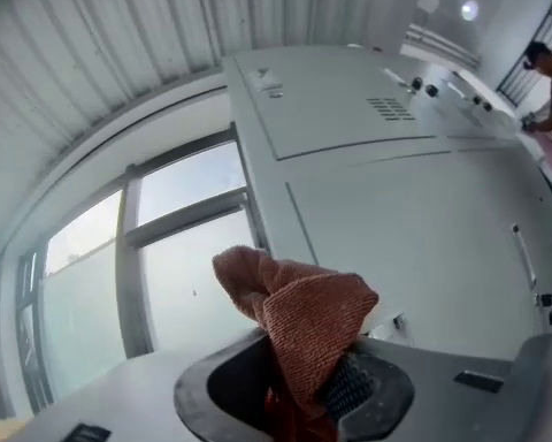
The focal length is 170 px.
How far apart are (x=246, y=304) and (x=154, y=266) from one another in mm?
1062

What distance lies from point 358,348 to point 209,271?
868mm

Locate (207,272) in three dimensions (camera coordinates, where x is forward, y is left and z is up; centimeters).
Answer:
(81.9, 34.8, -25.2)

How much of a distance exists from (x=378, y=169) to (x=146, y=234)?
3.924 feet

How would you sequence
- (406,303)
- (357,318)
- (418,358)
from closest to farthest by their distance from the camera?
(418,358), (357,318), (406,303)

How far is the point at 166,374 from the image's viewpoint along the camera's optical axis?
0.62 m

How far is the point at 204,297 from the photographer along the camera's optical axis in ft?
2.52

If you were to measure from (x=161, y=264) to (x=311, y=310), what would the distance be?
3.495ft

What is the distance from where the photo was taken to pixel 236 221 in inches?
36.48

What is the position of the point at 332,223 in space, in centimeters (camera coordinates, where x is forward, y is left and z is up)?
(14.5, -4.9, -0.2)

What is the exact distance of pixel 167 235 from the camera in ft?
3.11

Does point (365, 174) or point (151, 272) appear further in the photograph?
point (151, 272)

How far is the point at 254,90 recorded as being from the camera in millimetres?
257

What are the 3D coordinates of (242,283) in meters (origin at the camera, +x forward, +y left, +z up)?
(0.096, 0.020, -0.036)

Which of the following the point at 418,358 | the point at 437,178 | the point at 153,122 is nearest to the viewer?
the point at 418,358

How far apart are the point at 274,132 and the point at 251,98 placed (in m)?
0.10

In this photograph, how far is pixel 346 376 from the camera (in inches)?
2.04

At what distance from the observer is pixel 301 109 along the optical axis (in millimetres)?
222

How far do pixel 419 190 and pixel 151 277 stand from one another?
3.838 ft

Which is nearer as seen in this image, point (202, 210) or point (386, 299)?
point (386, 299)

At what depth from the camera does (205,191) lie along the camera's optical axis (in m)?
1.08

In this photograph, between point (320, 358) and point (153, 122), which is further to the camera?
point (153, 122)

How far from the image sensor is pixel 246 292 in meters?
0.10
